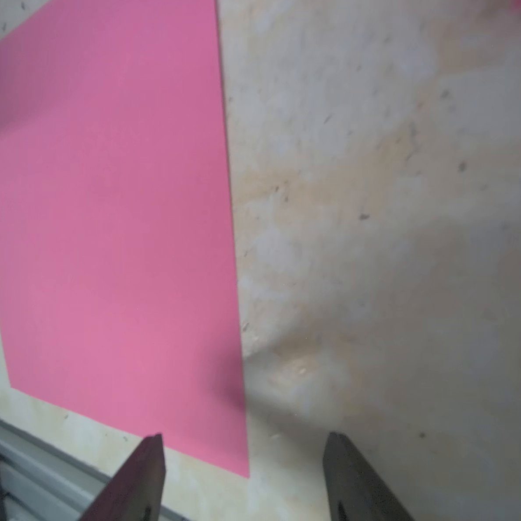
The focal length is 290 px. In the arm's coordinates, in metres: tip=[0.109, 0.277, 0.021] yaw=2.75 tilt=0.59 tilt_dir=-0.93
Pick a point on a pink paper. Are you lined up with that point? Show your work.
Pink paper: at (93, 98)
Where the gripper would land: (262, 420)
Error right in the image ≈ -0.078 m
Error up in the image ≈ 0.111 m
Image right, in the arm's axes = (cos(yaw), sin(yaw)) = (cos(2.75), sin(2.75)) = (-0.924, 0.382)
Image up, in the arm's axes = (-sin(yaw), cos(yaw)) = (-0.382, -0.924)
Move = error right × image right + error up × image up = -0.078 × (-0.924, 0.382) + 0.111 × (-0.382, -0.924) = (0.030, -0.132) m
New position = tip + move = (0.109, 0.277) + (0.030, -0.132) = (0.139, 0.145) m
Distance to move = √(0.030² + (-0.132)²) = 0.135 m
Lined up (within 0.02 m)? 0.135 ≥ 0.02, so no
